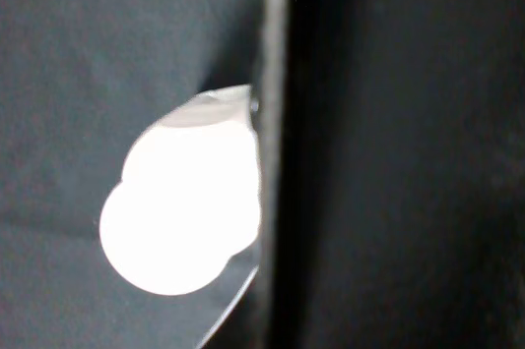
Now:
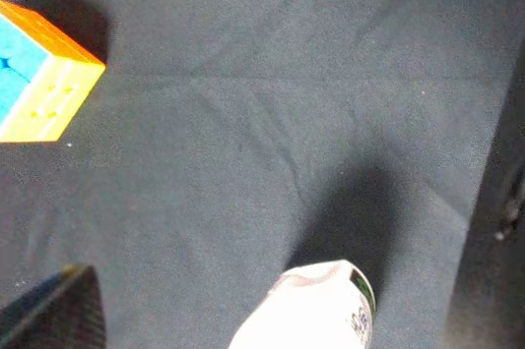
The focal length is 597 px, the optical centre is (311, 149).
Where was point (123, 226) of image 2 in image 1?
[11, 41]
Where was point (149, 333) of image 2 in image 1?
[51, 159]
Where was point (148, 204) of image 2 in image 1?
[38, 17]
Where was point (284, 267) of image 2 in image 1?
[197, 90]
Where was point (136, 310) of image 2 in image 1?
[34, 134]
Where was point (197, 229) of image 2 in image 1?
[98, 46]
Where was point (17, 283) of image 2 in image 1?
out of view
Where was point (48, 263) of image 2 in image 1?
out of view
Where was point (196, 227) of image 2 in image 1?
[96, 44]
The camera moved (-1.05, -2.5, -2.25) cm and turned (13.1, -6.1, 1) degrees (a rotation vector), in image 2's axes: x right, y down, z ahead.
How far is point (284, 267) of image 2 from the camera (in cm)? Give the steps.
Match in image 1: (197, 90)
Lens distortion: small
Without the rotation = (197, 90) rotated by (-13.1, 6.1, -1) degrees = (262, 229)
Shift in y = 229 − 267 = -38 px
Pixels from centre = 229 − 149 = 80 px
Depth = (focal length × move down − pixels from centre × move ahead) ÷ shift = (597 × (-2.5) − 80 × (-2.25)) ÷ (-38) = (-1492.5 − (-180)) ÷ (-38) = -1312.5 ÷ (-38) = 34.5 cm
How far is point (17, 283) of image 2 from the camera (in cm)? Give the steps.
Match in image 1: out of view, so can't triangulate
Estimated depth ≈ 37.8 cm
